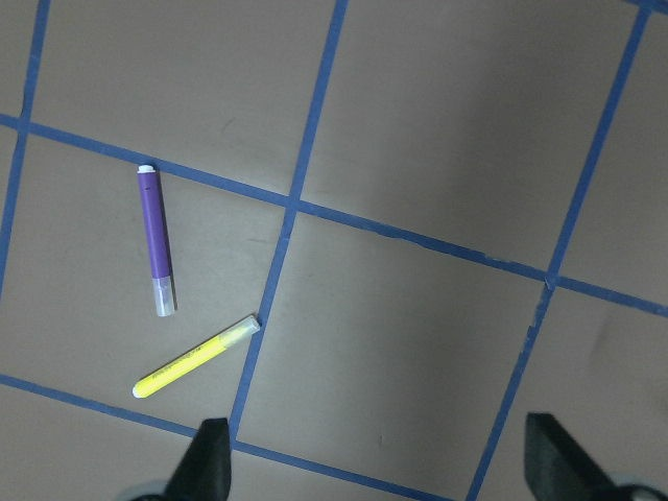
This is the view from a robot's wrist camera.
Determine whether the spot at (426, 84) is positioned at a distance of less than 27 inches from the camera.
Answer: Yep
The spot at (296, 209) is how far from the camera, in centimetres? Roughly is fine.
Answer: 43
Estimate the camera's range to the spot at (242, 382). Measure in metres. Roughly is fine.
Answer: 0.46
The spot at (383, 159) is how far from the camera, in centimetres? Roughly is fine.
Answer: 42
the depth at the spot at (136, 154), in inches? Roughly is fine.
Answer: 17
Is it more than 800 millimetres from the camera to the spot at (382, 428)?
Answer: Nope
